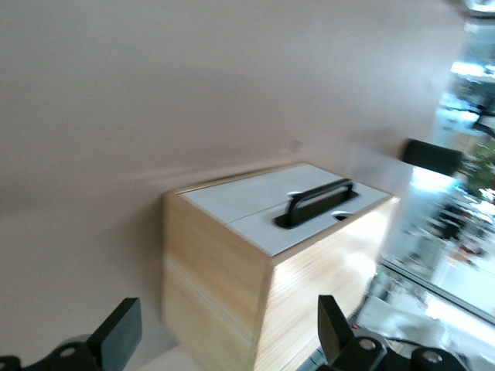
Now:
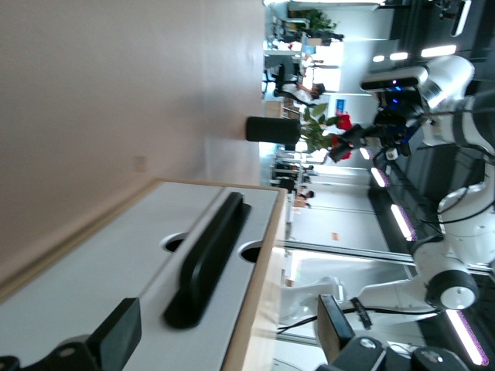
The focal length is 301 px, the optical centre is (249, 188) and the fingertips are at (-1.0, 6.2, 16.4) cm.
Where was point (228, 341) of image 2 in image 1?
[300, 241]
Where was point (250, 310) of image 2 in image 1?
[321, 236]
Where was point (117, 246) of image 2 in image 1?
[263, 185]
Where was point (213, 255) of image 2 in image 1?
[314, 206]
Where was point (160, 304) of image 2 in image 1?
[275, 215]
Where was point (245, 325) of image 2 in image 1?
[313, 240]
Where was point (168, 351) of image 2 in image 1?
[269, 231]
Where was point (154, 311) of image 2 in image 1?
[271, 216]
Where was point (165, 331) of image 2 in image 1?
[272, 225]
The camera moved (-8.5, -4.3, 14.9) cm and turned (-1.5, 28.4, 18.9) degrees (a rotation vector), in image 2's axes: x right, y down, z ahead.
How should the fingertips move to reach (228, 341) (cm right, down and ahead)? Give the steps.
Same point in image 1: (300, 241)
Lens distortion: small
Corrected for the turn = (300, 241) rotated by (1.5, -28.4, -18.9) degrees = (164, 240)
Parallax in y = 240 - 341 = -101 px
Pixels from centre = 240 - 188 = 52 px
Depth = (focal length · move down - pixels from centre · move ahead) / parallax = (301 · (-4.3) - 52 · 14.9) / (-101) = (-1294.3 - 774.8) / (-101) = -2069.1 / (-101) = 20.5 cm
Right of the camera = (x - centre x) · depth / focal length = (228 - 249) · 20.5 / 301 = -1.4 cm
Down from the camera = (y - centre y) · depth / focal length = (341 - 188) · 20.5 / 301 = 10.4 cm
Offset = (right, down, depth) - fingertips = (-1.4, 10.4, 20.5) - (-1.0, 6.2, 16.4) = (-0.4, 4.2, 4.1) cm
Would closing now pinch that exact spot? no
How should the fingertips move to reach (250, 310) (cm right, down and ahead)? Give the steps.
Same point in image 1: (321, 236)
Lens distortion: small
Corrected for the turn = (321, 236) rotated by (1.5, -28.4, -18.9) degrees = (182, 227)
Parallax in y = 227 - 310 = -83 px
Pixels from centre = 227 - 188 = 39 px
Depth = (focal length · move down - pixels from centre · move ahead) / parallax = (301 · (-4.3) - 39 · 14.9) / (-83) = (-1294.3 - 581.1) / (-83) = -1875.4 / (-83) = 22.6 cm
Right of the camera = (x - centre x) · depth / focal length = (250 - 249) · 22.6 / 301 = 0.1 cm
Down from the camera = (y - centre y) · depth / focal length = (310 - 188) · 22.6 / 301 = 9.2 cm
Offset = (right, down, depth) - fingertips = (0.1, 9.2, 22.6) - (-1.0, 6.2, 16.4) = (1.1, 3.0, 6.2) cm
Would closing now pinch that exact spot? no
